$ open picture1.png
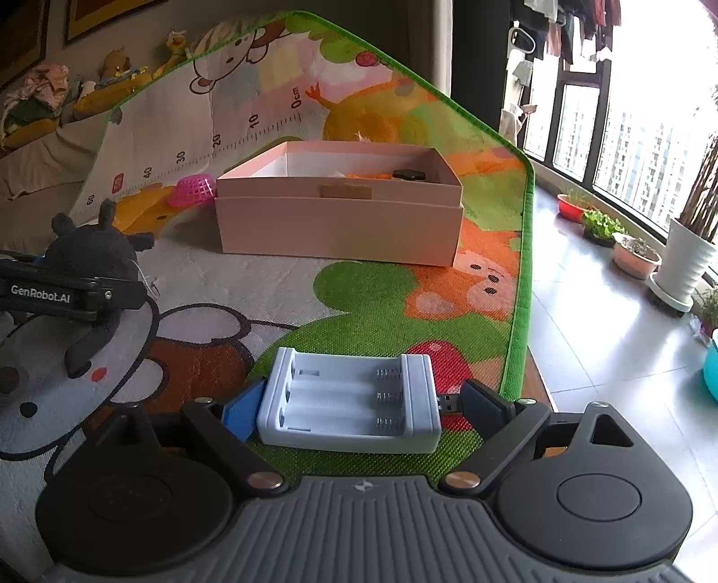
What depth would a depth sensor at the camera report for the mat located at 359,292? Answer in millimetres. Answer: approximately 233 mm
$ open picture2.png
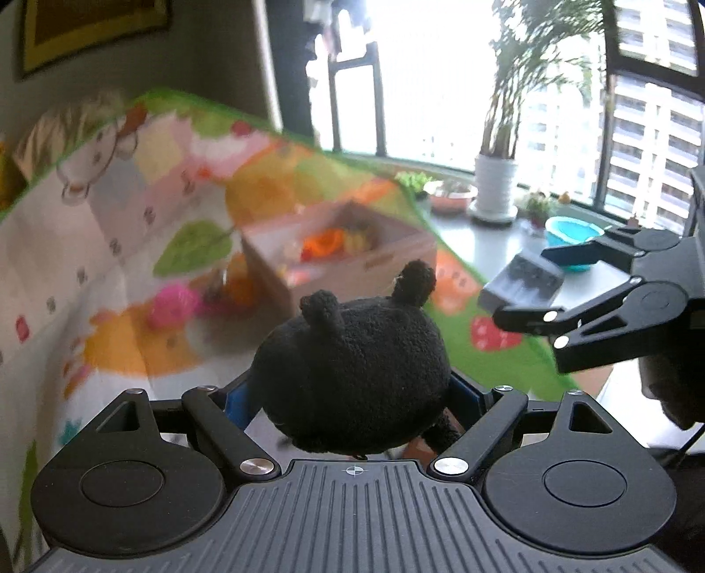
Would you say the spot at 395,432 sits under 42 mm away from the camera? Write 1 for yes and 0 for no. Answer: 0
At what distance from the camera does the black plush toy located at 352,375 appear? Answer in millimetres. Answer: approximately 100 mm
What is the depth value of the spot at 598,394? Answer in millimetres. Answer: approximately 233 mm
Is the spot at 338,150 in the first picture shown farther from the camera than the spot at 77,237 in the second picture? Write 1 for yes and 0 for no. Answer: 0
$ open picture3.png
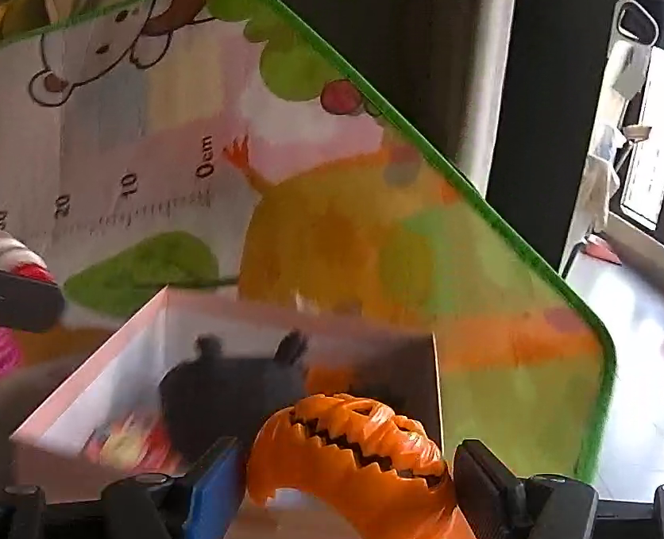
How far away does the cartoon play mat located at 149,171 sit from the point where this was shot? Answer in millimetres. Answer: approximately 624 mm
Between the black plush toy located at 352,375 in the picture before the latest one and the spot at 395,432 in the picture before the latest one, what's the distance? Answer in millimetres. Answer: approximately 25 mm
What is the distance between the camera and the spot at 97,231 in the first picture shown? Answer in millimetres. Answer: approximately 160 mm
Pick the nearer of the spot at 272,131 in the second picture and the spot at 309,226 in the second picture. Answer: the spot at 309,226 in the second picture
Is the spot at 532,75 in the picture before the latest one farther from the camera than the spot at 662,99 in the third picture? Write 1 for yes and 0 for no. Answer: 0
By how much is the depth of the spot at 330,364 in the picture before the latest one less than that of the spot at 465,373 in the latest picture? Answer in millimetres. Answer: 355 mm
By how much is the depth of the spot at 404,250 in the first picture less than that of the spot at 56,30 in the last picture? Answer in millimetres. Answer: 426 mm
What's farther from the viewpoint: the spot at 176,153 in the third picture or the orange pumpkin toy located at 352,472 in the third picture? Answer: the spot at 176,153 in the third picture
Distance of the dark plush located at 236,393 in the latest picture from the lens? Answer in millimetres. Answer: approximately 308 mm
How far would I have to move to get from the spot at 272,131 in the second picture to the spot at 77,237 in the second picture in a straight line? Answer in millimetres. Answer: approximately 472 mm
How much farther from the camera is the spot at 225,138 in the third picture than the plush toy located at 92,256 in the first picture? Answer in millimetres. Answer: 438 mm
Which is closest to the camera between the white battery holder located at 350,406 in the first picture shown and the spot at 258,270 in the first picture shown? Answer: the white battery holder located at 350,406 in the first picture shown
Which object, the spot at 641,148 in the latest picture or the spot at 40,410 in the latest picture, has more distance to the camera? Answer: the spot at 641,148 in the latest picture
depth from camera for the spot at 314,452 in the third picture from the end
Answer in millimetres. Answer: approximately 116 mm
